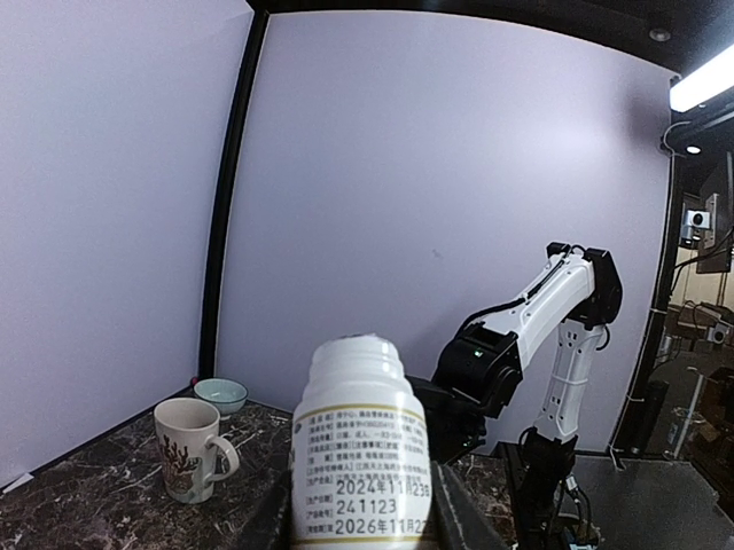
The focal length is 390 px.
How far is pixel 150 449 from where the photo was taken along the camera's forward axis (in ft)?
1.856

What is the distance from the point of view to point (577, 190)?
0.717 m

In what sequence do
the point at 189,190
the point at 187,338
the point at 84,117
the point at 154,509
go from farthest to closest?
the point at 187,338 > the point at 189,190 > the point at 84,117 > the point at 154,509

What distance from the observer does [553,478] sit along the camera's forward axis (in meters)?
0.540

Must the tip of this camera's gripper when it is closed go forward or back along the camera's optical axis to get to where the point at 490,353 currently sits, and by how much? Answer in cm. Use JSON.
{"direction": "forward", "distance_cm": 28.2}

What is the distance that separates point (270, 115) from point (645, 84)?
0.879m

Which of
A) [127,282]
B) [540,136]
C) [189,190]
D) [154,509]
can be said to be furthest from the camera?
[189,190]

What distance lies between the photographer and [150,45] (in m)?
0.549

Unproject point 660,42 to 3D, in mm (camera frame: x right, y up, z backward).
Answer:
(1979, 1527, -1717)

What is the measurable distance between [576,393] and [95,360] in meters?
0.799

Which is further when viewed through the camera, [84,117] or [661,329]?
[661,329]

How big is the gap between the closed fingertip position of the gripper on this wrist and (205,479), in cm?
48.7

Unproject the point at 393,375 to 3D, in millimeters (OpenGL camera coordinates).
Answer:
(9, -25, -95)

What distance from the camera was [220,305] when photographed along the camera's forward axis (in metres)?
0.930

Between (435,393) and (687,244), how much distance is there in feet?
2.455

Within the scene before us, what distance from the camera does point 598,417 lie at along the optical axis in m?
0.745

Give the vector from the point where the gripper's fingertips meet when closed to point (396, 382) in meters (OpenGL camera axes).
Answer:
(0.007, 0.028, -0.001)

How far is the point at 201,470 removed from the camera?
0.459 metres

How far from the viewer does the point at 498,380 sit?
1.172 ft

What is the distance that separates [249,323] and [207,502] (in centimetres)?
48.7

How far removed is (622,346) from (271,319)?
804 mm

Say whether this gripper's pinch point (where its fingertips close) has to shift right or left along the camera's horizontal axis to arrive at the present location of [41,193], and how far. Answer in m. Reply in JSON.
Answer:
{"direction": "left", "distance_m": 0.449}

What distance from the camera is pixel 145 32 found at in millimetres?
525

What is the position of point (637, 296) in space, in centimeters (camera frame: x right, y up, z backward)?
(60.6, -4.3, -70.4)

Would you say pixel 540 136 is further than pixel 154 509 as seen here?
Yes

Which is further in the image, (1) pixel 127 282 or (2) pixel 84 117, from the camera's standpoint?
(1) pixel 127 282
